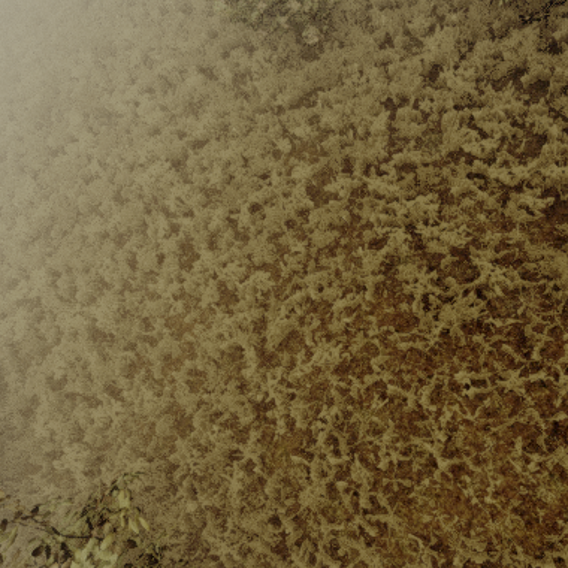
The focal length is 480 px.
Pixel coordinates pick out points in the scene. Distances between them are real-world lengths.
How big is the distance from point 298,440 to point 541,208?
529 cm

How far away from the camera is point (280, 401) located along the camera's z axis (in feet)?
26.3

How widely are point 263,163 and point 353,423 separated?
5104mm

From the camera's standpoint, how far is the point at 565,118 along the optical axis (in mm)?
8149

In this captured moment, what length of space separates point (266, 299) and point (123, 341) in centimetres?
303

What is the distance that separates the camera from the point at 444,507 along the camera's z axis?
7.23 metres

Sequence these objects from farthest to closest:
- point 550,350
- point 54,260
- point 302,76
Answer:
point 54,260 → point 302,76 → point 550,350

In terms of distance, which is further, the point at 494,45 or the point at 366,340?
the point at 494,45

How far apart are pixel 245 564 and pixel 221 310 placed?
13.3 ft

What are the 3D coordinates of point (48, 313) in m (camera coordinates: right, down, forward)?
(-5.43, 0.66, 10.56)

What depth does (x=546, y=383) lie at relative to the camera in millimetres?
7244

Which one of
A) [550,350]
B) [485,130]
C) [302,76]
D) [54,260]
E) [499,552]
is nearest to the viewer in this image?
[499,552]

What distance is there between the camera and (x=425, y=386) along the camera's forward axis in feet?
24.1

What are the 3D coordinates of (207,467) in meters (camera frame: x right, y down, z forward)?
(-1.37, 3.11, 8.51)

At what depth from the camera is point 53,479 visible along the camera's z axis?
31.1 feet

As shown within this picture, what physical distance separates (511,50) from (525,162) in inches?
85.0

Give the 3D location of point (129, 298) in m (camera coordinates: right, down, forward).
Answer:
(-3.27, 0.28, 9.82)

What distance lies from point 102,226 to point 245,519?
700cm

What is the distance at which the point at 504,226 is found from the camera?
7999 millimetres

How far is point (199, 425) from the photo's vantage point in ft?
28.1

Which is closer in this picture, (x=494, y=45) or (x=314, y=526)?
(x=314, y=526)

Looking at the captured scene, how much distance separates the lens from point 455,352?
25.4 feet

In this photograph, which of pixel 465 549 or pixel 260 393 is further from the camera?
pixel 260 393
